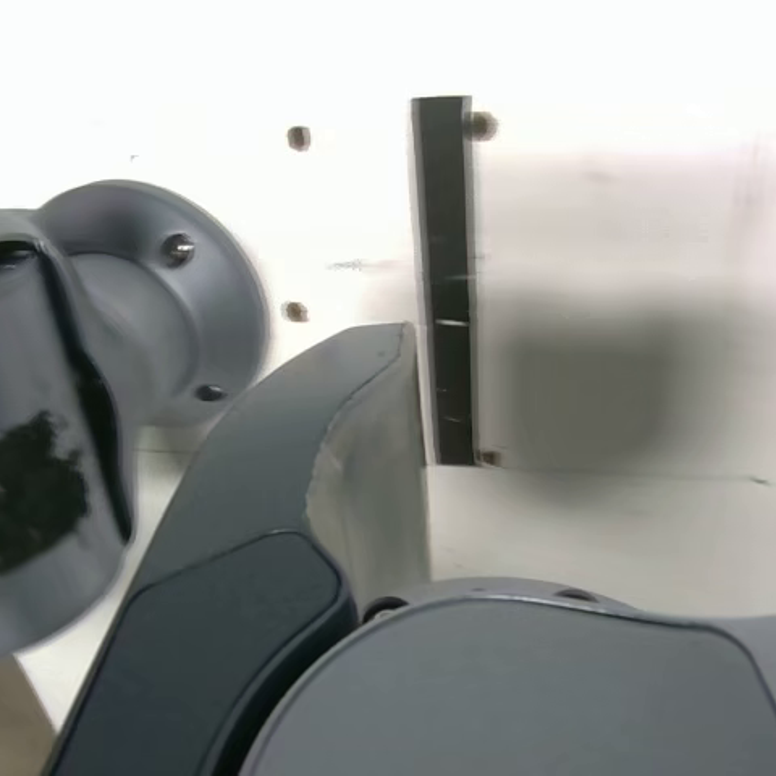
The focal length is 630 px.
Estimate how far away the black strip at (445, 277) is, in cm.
25.4
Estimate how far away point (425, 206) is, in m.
0.226
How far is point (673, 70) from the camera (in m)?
0.194
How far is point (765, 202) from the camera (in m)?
0.209
